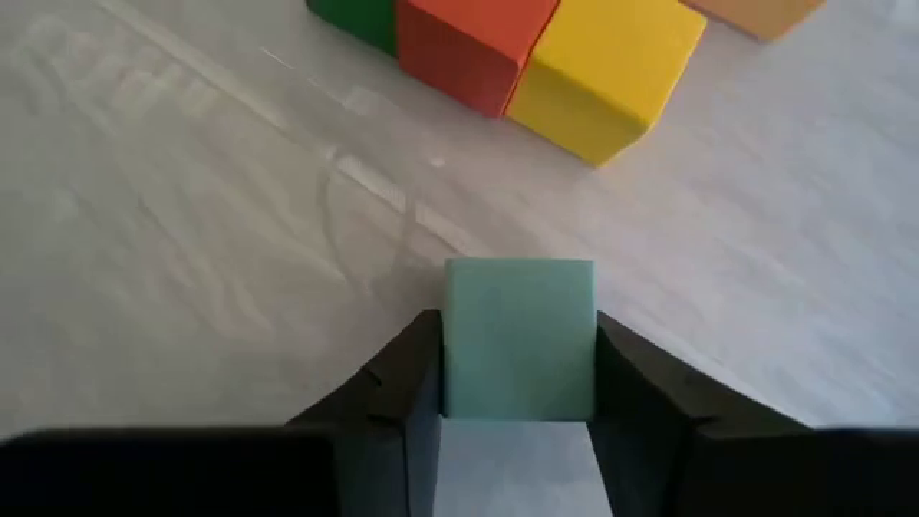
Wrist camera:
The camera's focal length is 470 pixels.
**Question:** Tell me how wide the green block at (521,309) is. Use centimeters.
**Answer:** 2.9cm

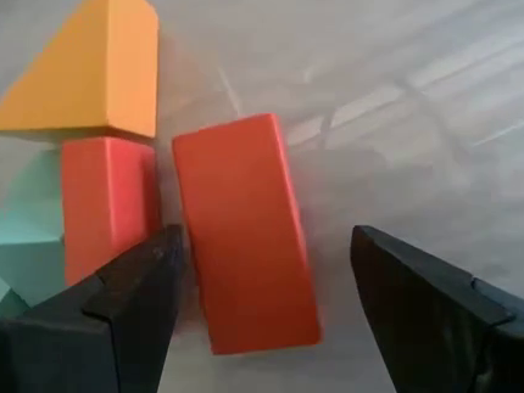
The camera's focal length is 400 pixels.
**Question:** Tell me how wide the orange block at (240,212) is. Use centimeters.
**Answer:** 3.0cm

